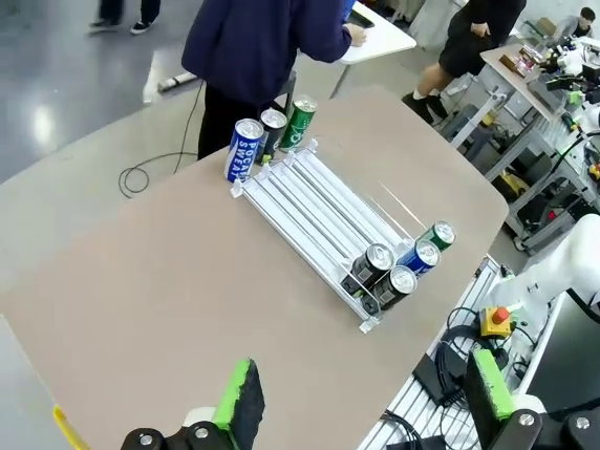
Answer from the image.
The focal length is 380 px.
The true width of the blue Pocari Sweat can at [248, 131] is 4.9 centimeters.
Relative to the camera, the blue Pocari Sweat can at [248, 131] sits at a depth of 64.2 centimeters.
The segment joining the rack at [325, 220] and the green cider can at [304, 107] has a length of 23.7 centimeters.
